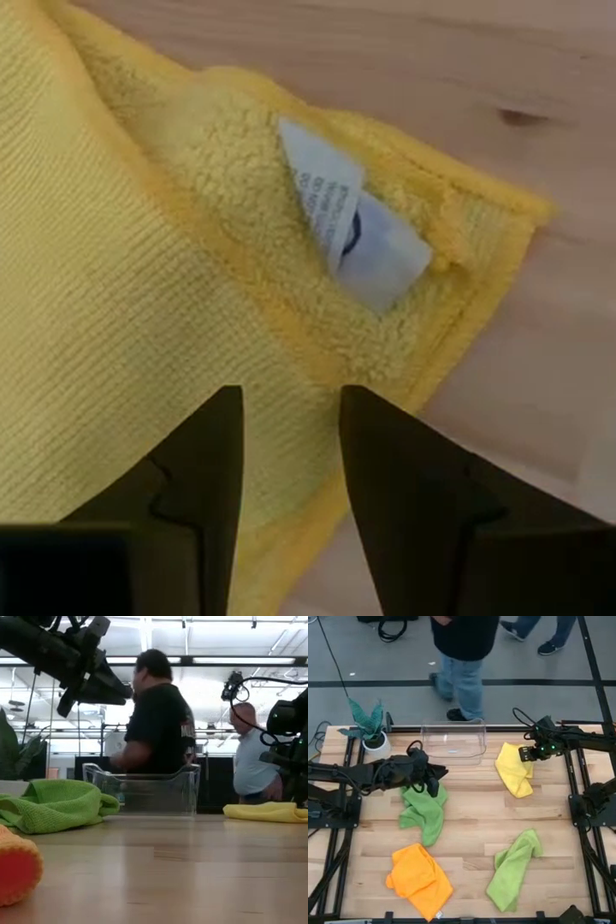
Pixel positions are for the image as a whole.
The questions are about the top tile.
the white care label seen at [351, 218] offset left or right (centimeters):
1 to the right
